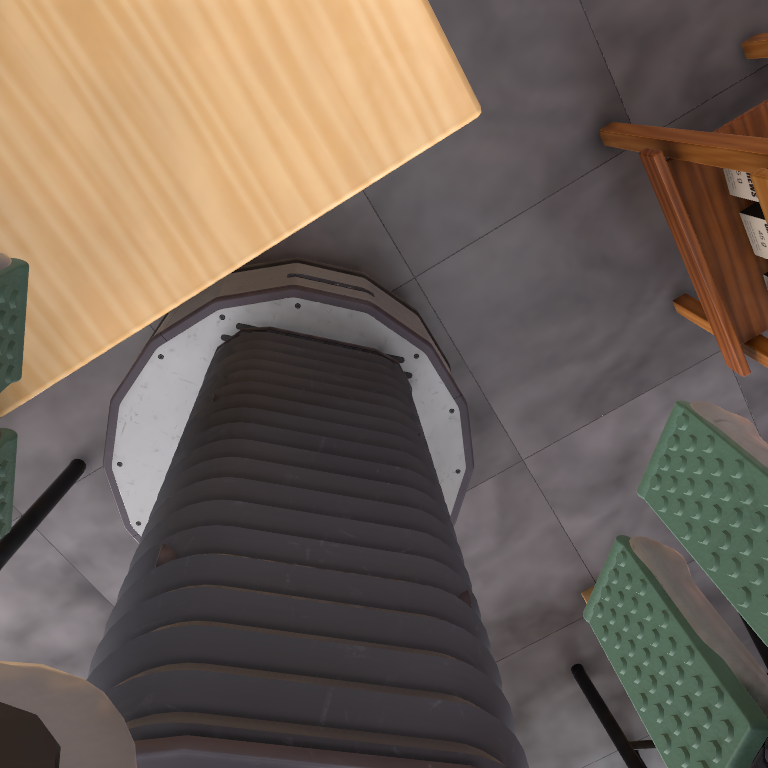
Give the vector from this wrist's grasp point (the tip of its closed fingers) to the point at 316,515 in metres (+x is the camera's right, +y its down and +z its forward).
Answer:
(-0.051, 0.099, 0.477)

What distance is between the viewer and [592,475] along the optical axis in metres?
1.492

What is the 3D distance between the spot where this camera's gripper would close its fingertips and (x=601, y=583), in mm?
58

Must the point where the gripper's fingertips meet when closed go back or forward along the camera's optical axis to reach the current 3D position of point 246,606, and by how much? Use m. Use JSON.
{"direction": "forward", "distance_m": 0.359}

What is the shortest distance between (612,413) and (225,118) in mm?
1146

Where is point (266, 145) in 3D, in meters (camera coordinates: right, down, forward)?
(-0.081, -0.165, 0.486)

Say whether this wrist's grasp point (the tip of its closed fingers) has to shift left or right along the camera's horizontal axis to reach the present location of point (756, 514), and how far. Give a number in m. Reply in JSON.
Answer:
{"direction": "right", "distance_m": 0.062}

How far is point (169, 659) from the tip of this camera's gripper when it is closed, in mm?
373

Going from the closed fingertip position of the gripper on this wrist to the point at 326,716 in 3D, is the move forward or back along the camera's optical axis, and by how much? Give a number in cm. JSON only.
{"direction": "forward", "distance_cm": 29.4}

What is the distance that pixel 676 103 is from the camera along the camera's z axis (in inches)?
47.77

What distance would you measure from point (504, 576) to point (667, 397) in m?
0.528

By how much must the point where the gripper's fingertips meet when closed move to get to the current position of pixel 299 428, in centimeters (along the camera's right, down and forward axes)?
(-8.6, 3.5, 64.2)

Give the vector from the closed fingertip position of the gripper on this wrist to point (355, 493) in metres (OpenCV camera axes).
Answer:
(-0.020, 0.091, 0.546)

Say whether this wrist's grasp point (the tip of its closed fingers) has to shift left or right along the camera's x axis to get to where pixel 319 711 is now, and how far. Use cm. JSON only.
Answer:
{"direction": "left", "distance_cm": 3.2}

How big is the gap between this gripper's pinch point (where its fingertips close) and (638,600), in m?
0.059

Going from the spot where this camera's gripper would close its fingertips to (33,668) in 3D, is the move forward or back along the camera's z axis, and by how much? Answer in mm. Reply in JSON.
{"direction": "back", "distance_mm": 88}

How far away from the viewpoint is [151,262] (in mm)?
510

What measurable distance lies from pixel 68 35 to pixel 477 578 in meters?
1.363

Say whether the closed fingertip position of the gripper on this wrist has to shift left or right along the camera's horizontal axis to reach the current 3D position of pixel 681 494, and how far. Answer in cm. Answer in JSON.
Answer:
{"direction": "right", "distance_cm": 5.9}

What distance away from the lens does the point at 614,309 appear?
53.16 inches
